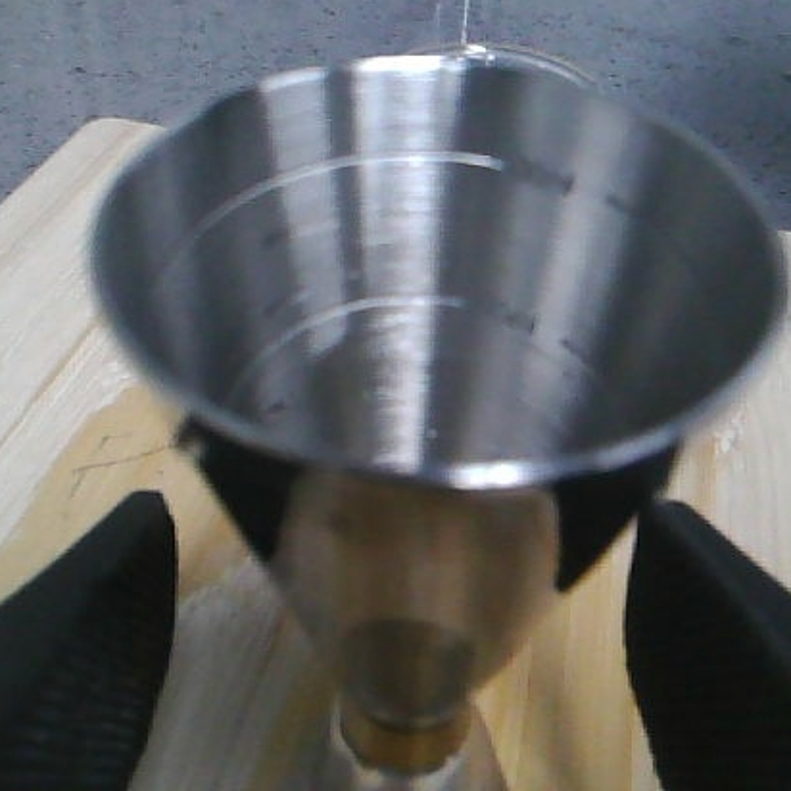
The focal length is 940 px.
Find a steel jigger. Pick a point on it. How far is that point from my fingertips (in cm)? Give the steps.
Where the fingertips would meet: pixel (407, 560), depth ≈ 11.6 cm
Steel jigger: pixel (440, 300), depth ≈ 9.8 cm
Ahead = object depth − fingertip depth = 9.8 − 11.6 = -1.8 cm
Right of the fingertips ≈ 0.4 cm
Down from the fingertips ≈ -3.2 cm
Straight-line distance = √(ahead² + right² + down²) = √((-1.8)² + 0.4² + (-3.2)²) = 3.7 cm
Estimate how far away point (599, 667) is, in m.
0.16
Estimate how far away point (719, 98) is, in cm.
36.8
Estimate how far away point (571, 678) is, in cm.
16.2
